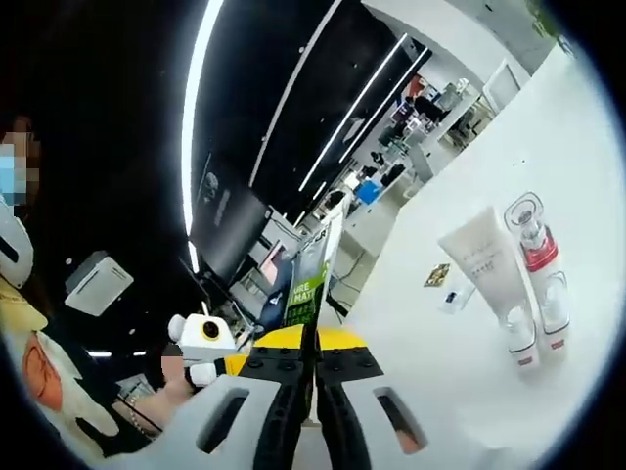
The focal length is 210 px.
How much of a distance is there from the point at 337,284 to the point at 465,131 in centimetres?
359.7

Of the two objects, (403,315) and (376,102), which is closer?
(403,315)

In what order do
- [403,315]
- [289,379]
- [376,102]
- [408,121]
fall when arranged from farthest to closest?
[376,102]
[408,121]
[403,315]
[289,379]

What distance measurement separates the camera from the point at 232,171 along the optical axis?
0.673m

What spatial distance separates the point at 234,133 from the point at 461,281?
2.936 m

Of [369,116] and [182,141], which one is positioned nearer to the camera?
[182,141]

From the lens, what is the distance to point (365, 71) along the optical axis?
130.09 inches

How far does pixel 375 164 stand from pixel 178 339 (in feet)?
19.200

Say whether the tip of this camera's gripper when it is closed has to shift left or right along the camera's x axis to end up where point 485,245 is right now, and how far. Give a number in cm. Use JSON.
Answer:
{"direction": "right", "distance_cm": 13.2}

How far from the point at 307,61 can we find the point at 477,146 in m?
2.783

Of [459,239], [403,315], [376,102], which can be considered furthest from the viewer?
[376,102]

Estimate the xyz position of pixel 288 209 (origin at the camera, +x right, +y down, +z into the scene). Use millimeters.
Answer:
(-631, -775, 5941)

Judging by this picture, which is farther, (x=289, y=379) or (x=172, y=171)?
(x=172, y=171)

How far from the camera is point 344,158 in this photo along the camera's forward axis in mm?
5526

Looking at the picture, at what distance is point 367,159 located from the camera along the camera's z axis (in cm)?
533.5

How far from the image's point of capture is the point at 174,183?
2.224 m

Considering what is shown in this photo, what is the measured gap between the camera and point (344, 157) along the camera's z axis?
550.9 cm

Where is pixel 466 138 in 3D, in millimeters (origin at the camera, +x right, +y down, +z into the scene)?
(2416, -1505, 2255)

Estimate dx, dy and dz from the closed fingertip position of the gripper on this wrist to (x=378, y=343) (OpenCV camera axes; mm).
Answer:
(146, 192, 285)

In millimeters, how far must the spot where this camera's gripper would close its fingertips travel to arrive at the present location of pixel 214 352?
170

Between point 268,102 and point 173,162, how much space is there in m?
1.498

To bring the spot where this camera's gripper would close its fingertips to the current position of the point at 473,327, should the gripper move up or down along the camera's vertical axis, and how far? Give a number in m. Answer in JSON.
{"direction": "down", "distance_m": 0.084}

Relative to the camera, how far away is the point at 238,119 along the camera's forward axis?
230.7 centimetres

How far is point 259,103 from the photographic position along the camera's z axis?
2.322 meters

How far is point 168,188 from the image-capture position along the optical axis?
7.179 ft

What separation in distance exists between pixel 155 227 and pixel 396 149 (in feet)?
18.194

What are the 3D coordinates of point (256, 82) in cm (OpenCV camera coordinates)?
(-65.3, -188.4, 197.7)
